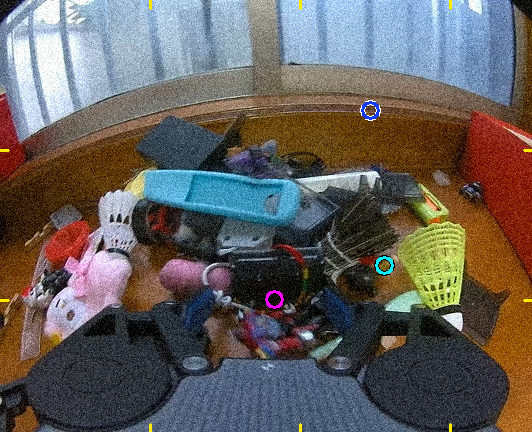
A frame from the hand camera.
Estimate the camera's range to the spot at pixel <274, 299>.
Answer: 0.157 m
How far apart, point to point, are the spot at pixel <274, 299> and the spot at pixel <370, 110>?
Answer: 0.280 m
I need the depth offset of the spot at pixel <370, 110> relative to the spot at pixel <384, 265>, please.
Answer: 0.107 m
